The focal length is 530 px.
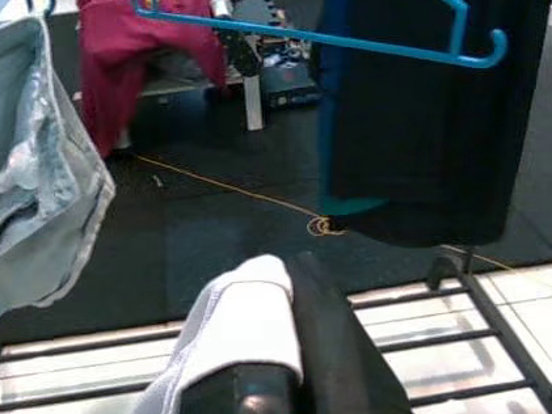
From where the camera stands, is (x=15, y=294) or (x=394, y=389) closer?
(x=394, y=389)

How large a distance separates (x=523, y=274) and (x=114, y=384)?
35.35 inches

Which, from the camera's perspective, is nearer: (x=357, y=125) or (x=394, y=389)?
(x=394, y=389)

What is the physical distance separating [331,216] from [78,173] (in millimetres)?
245

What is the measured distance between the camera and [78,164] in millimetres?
490

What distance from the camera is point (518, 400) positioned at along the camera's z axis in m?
0.973

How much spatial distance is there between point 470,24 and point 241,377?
1.363ft

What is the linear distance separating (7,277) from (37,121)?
6.05 inches

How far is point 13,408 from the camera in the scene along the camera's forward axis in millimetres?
883

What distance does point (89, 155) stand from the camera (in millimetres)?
514

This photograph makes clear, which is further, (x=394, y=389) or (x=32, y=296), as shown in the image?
(x=32, y=296)

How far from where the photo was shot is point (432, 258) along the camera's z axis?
1.248 m

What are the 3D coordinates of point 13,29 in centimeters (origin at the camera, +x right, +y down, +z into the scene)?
(-22.4, -15.2, 43.8)

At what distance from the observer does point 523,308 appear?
3.752 ft

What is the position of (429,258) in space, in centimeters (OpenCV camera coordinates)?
(34.3, 11.8, 124.8)

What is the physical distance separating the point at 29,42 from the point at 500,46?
0.381 metres

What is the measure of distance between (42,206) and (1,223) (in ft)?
0.147

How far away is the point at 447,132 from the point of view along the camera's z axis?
469 mm

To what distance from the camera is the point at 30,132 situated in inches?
17.90

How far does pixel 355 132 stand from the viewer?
46.7cm

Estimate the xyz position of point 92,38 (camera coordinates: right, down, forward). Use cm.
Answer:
(-47.7, -43.7, 134.8)
